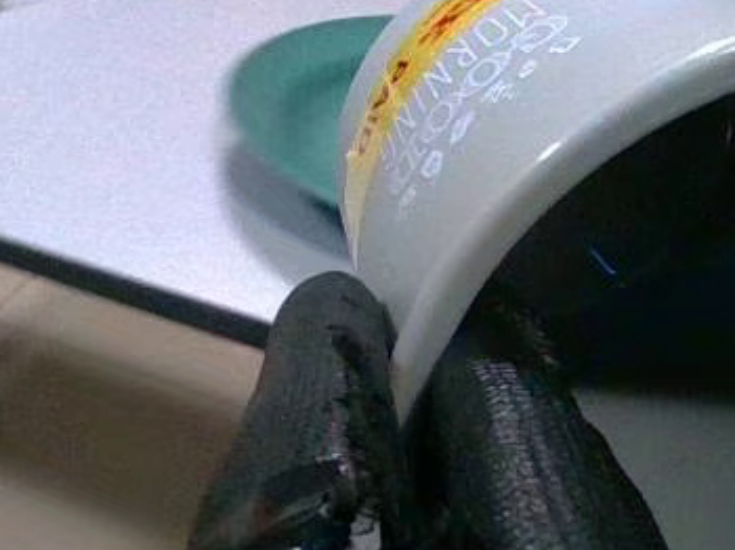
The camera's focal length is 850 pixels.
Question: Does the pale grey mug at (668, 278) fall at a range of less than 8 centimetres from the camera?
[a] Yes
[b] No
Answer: b

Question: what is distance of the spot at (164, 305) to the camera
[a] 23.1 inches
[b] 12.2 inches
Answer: b

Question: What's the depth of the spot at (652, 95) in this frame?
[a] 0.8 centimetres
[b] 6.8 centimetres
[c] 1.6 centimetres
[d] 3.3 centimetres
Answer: b

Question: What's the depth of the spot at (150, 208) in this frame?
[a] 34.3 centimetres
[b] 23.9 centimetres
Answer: a

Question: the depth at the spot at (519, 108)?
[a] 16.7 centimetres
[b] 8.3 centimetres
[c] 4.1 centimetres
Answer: b

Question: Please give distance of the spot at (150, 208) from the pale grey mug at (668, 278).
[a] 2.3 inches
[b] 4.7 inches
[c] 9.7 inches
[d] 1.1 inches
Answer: c

